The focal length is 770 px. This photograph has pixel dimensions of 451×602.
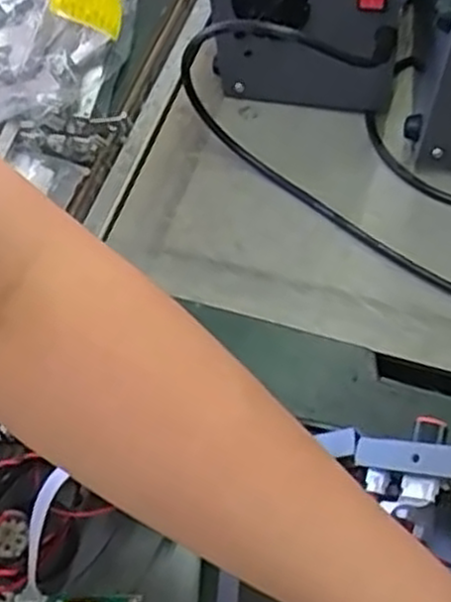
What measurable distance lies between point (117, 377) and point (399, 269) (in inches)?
17.01

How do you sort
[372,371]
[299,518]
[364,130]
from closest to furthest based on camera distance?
1. [299,518]
2. [372,371]
3. [364,130]

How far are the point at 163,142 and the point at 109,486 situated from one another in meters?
0.515

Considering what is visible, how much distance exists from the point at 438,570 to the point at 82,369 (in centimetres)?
15.9

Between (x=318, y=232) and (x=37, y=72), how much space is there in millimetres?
303

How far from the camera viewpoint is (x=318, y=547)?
0.280 meters

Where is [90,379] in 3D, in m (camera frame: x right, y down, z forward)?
(-0.048, 0.028, 0.280)

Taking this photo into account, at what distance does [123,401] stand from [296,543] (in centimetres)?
8.3

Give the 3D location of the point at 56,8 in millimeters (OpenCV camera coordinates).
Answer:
(-155, -269, 732)

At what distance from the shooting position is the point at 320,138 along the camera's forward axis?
73.8 cm

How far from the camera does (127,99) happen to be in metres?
0.777

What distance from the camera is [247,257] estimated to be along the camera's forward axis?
67.8cm

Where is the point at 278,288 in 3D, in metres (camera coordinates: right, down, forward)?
(0.046, -0.011, 0.665)

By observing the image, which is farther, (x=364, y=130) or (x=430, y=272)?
(x=364, y=130)

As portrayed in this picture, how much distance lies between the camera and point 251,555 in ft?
0.957

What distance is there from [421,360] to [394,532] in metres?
0.340

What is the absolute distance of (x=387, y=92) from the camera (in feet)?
2.376

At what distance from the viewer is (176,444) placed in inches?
11.22

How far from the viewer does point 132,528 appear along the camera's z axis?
1.686 feet

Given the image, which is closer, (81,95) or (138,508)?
(138,508)

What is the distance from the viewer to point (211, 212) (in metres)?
0.705

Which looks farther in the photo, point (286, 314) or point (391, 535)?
point (286, 314)

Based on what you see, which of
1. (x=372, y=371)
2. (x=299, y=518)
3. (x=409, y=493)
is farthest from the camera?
(x=372, y=371)
